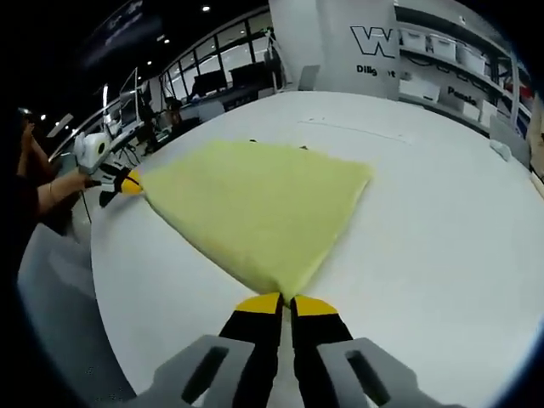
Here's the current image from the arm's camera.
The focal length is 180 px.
Tell me the distance from the camera to the spot at (258, 247).
a. 0.036 meters
b. 0.154 meters
c. 0.017 meters
d. 0.075 meters
b

Tell me the distance from the camera to the spot at (229, 65).
a. 4.078 meters
b. 2.833 meters
b

Tell me the distance from the camera to the spot at (172, 223).
a. 0.375 meters
b. 0.205 meters
b

Tell me the distance from the camera to the spot at (282, 247).
a. 0.151 meters
b. 0.069 meters
c. 0.032 meters
d. 0.329 meters
a

